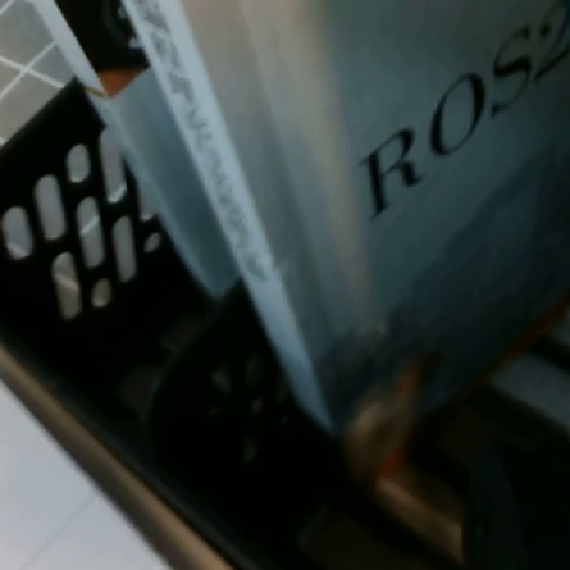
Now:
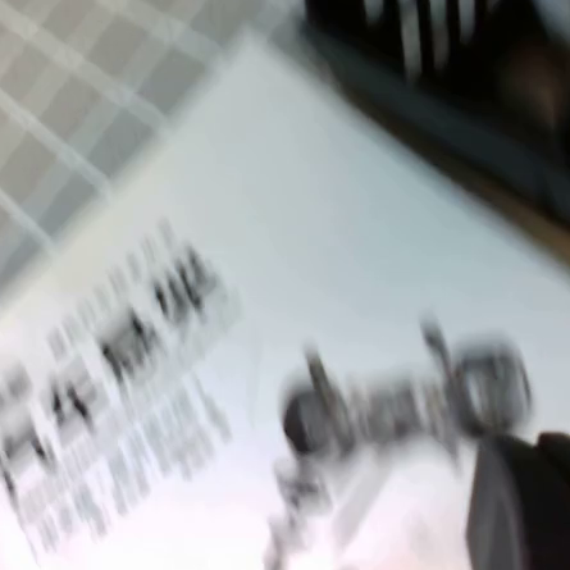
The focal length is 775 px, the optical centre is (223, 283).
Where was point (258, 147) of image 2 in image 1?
out of view
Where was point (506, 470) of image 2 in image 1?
on the gripper
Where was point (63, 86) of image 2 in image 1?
out of view
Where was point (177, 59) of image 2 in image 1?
out of view
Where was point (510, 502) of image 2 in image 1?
on the gripper
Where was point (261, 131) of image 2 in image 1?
out of view
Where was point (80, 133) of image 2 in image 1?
out of view
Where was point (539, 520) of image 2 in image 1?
on the gripper
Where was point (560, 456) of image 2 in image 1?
on the gripper
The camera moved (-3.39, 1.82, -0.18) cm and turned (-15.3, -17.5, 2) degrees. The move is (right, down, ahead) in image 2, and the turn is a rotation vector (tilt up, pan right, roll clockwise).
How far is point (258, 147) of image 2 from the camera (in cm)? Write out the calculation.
Same point in image 1: out of view, so can't triangulate
Depth ≈ 23.9 cm
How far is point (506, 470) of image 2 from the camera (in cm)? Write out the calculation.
Same point in image 1: it moves with the camera, so can't triangulate
Depth ≈ 10.3 cm
